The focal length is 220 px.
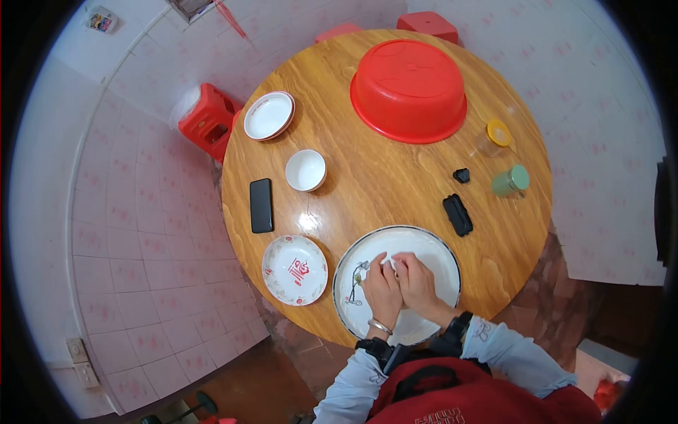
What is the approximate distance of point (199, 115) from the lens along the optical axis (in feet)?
3.598

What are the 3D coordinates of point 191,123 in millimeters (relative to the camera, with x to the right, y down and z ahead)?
(-1003, -590, 1104)

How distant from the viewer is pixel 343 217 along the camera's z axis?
0.605 m

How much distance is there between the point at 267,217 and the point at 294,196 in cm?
10.8

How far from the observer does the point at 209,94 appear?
1.093m

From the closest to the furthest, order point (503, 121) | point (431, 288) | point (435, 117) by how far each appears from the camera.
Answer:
point (431, 288) → point (435, 117) → point (503, 121)

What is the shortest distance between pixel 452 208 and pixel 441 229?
64 millimetres

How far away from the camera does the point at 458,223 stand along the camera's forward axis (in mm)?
530

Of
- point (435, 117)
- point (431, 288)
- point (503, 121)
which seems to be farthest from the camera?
point (503, 121)

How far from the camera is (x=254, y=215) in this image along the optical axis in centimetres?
65.5

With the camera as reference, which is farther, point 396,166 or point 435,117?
point 396,166

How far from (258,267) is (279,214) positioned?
0.601 ft

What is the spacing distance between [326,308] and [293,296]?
0.103 metres

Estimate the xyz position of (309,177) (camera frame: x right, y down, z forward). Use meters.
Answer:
(-0.086, -0.093, 0.571)

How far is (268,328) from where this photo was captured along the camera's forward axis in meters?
1.372

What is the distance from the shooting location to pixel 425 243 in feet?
1.770

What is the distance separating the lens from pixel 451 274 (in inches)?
19.79

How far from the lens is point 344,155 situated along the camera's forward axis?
627mm

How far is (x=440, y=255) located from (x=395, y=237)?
5.17 inches

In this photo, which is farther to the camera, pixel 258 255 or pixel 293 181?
pixel 258 255

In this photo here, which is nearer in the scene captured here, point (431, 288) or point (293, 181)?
point (431, 288)

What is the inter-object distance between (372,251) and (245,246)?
0.406 meters

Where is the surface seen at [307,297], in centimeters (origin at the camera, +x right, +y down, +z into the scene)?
(-9.8, 24.0, 57.7)
